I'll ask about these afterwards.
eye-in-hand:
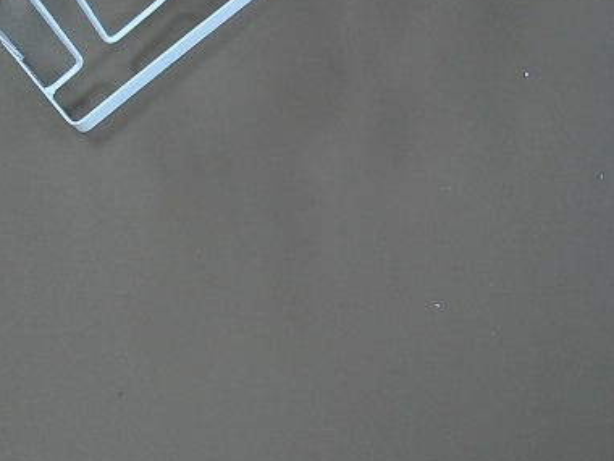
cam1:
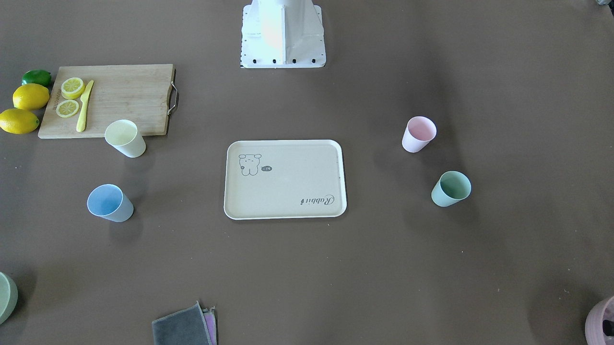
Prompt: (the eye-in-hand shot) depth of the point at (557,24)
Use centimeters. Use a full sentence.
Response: Measured from the camera, the point at (557,24) is 40.2 cm away.

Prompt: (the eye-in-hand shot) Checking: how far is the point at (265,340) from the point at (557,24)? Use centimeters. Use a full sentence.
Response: A straight line from the point at (265,340) to the point at (557,24) would be 23.0 cm long.

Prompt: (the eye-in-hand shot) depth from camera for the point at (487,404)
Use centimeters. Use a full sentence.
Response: The range from the camera to the point at (487,404) is 37.4 cm.

